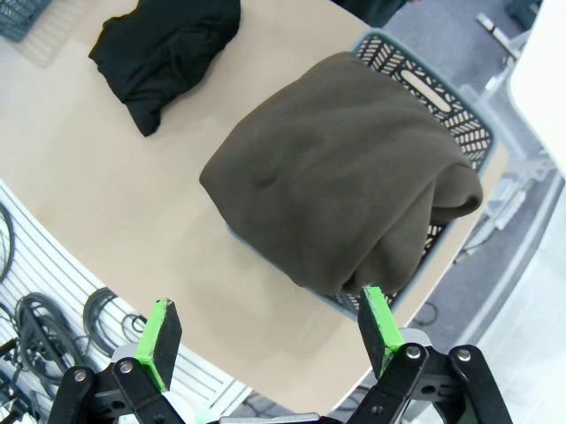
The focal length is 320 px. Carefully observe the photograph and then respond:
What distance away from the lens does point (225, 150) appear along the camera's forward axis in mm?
290

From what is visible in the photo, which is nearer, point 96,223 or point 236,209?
point 236,209

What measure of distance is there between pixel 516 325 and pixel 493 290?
0.243 meters

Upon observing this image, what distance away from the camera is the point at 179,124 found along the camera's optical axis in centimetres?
45.2

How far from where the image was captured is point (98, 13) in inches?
16.95

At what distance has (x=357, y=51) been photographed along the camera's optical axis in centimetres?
34.7

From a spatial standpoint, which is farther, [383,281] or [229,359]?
[229,359]

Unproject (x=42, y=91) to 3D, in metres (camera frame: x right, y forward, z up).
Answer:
(-0.440, 0.435, 0.236)

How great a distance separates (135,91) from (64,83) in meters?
0.185

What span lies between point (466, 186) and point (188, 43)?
1.241 ft

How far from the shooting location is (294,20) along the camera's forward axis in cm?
44.9

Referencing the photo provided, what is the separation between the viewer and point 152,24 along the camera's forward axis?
393mm

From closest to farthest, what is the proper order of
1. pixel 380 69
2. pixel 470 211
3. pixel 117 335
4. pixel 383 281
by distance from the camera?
pixel 383 281, pixel 470 211, pixel 380 69, pixel 117 335

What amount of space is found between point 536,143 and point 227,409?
1.904m

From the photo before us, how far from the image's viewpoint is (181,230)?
461 mm

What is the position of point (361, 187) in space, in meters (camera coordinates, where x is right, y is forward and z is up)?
(0.058, 0.234, 0.024)

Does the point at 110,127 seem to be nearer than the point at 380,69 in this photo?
No

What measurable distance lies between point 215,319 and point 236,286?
0.063 meters

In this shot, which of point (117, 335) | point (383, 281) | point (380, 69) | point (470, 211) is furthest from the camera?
point (117, 335)

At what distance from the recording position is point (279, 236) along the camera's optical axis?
0.282 metres

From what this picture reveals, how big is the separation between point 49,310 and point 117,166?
1.397 ft

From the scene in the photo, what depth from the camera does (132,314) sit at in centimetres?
59.3

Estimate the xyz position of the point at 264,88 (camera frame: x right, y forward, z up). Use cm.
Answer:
(-2.7, 45.4, 19.7)
